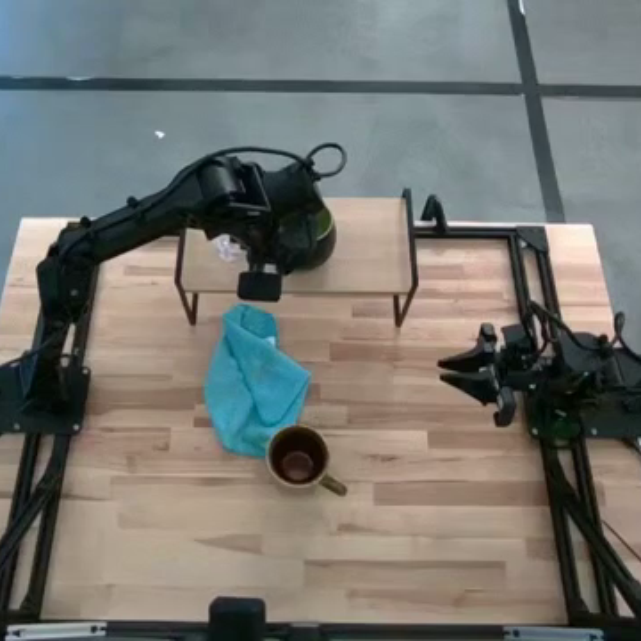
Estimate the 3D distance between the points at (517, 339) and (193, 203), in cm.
49.6
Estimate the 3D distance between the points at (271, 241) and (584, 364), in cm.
46.0
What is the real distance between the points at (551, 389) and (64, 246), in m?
0.71
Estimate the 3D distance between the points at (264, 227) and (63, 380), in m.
0.44
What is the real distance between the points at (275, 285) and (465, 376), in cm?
32.0
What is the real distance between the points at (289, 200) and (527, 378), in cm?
45.2
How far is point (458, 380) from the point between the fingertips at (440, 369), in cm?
3.4
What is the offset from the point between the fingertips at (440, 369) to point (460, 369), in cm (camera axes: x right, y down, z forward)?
3.6, 0.2, 1.9
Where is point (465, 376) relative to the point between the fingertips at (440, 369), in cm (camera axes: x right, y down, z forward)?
3.1, 0.8, -2.7
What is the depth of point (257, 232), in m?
0.74
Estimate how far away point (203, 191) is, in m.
0.65
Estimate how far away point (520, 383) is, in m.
0.85
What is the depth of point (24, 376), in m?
0.92
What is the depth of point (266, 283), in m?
0.81
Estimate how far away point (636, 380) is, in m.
0.84
